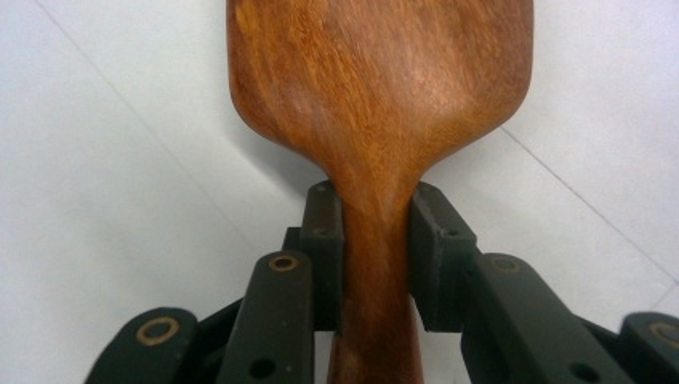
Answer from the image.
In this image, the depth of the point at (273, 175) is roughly 0.12 meters.
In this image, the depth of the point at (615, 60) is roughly 0.12 meters.
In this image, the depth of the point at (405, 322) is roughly 0.08 meters.
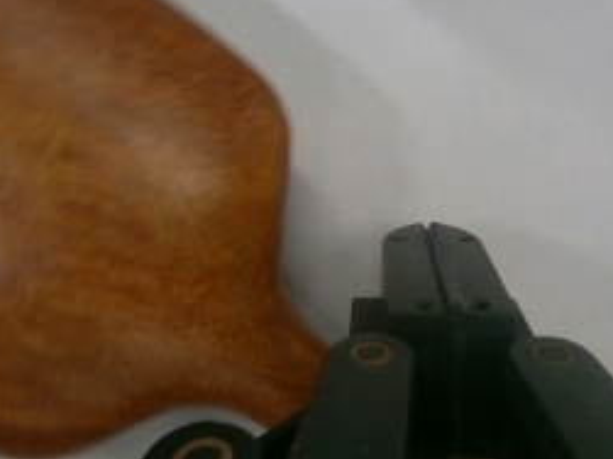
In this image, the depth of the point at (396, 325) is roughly 0.07 meters.
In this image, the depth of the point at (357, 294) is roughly 0.12 meters.
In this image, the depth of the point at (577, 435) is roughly 0.05 meters.
